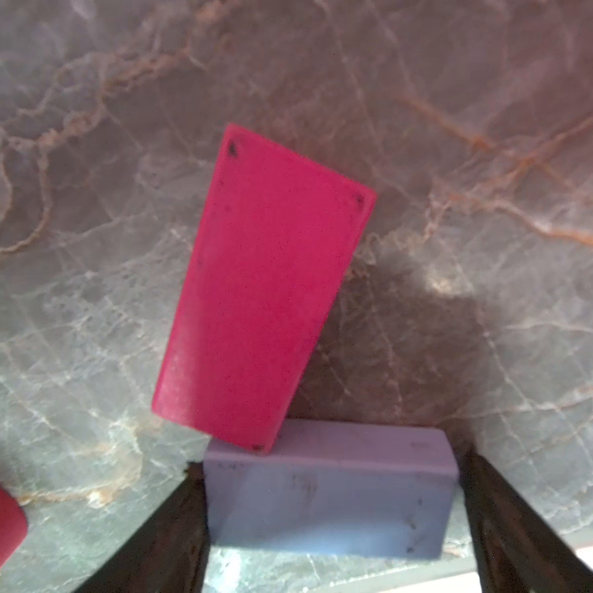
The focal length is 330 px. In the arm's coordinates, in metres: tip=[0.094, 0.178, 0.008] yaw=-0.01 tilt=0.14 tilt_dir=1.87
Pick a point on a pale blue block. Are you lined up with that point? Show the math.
Pale blue block: at (326, 500)
Going straight down, the gripper lands at: (340, 480)
Offset right in the image ≈ -0.003 m
Offset up in the image ≈ 0.007 m (measured parallel to the ground, though from here the point appears below the landing spot)
Image right, in the arm's axes = (cos(yaw), sin(yaw)) = (cos(-0.01), sin(-0.01)) = (1.000, -0.010)
Image up, in the arm's axes = (-sin(yaw), cos(yaw)) = (0.010, 1.000)
Move = offset right * image right + offset up * image up = -0.003 * (1.000, -0.010) + 0.007 * (0.010, 1.000) = (-0.003, 0.007) m
Target = tip + move = (0.094, 0.178) + (-0.003, 0.007) = (0.091, 0.185) m
Length of the move = sqrt((-0.003)^2 + 0.007^2) = 0.008 m
Lined up (within 0.02 m)? 0.008 < 0.02, so yes
